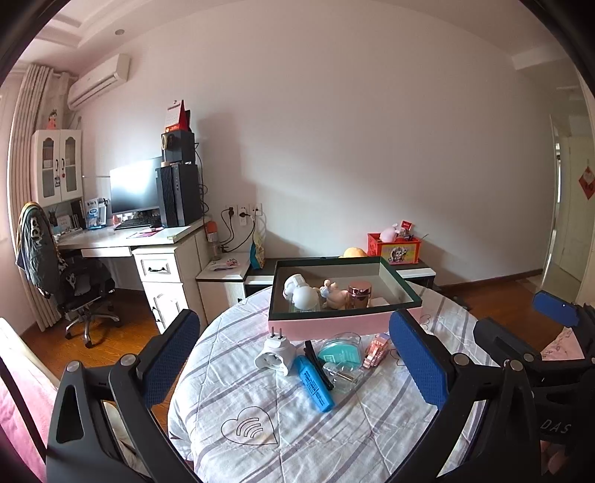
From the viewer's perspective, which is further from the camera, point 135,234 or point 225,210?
point 225,210

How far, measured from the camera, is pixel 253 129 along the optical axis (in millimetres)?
1345

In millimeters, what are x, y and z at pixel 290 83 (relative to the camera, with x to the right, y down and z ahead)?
(-11, -1079, 1251)

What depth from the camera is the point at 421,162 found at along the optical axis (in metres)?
1.368

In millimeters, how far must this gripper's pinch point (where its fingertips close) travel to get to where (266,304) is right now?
360

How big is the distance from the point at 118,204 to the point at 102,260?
26.57 inches

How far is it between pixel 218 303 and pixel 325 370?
3.684 feet

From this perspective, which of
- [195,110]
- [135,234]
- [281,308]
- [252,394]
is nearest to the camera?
[252,394]

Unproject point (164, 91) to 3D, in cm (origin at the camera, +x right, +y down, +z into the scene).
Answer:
(-97.4, -116.4, 124.3)

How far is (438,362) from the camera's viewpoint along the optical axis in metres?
0.062

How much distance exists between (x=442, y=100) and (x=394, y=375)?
1.906 metres

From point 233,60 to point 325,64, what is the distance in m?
0.650

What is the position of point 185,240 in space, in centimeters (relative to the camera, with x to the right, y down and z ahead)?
(-57.3, -2.2, 113.9)

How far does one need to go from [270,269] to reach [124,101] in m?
1.873

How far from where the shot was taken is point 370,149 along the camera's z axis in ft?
4.480

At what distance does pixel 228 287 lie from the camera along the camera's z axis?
48.76 inches

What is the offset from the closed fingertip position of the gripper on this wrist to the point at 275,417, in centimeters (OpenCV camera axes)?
(-2.0, 17.4, 9.0)

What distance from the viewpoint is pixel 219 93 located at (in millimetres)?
1268

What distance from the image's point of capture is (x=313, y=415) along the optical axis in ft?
0.723

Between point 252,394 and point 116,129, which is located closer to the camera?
point 252,394

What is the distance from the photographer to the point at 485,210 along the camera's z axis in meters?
1.433

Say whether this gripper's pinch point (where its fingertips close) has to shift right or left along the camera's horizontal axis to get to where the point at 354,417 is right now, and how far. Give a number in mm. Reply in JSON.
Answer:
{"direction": "right", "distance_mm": 75}

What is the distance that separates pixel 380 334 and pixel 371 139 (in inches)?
54.89

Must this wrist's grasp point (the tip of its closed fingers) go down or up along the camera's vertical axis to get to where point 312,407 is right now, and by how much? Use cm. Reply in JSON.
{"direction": "down", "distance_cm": 16.9}

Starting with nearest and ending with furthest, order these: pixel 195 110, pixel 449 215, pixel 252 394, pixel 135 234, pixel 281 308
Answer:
pixel 252 394 < pixel 281 308 < pixel 135 234 < pixel 195 110 < pixel 449 215

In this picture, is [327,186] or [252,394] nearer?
[252,394]

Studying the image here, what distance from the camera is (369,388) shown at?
25.5 centimetres
